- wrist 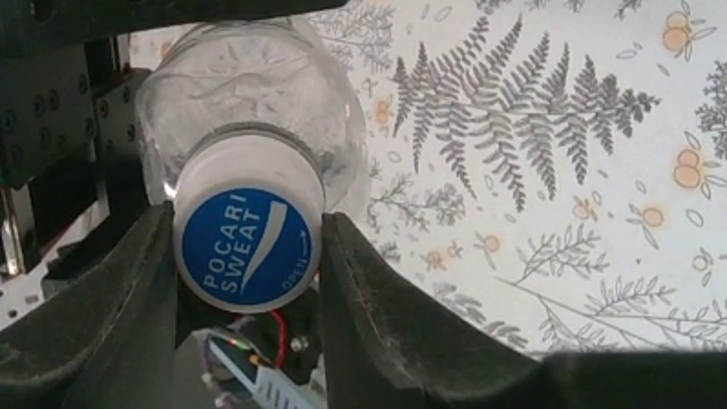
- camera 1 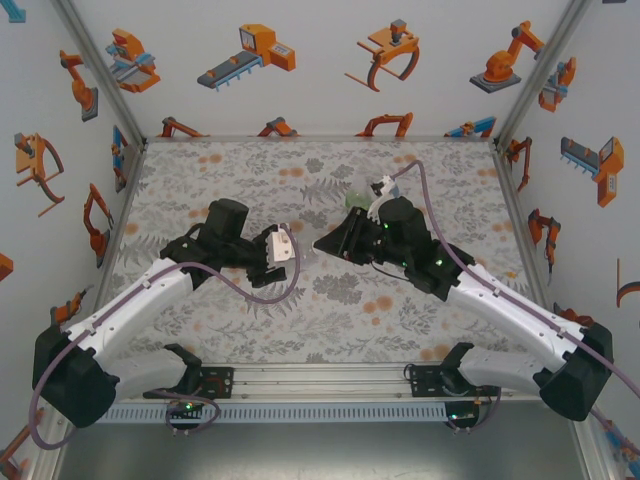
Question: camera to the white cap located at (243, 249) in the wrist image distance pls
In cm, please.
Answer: 13.3 centimeters.

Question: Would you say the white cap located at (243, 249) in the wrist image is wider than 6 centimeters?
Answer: nope

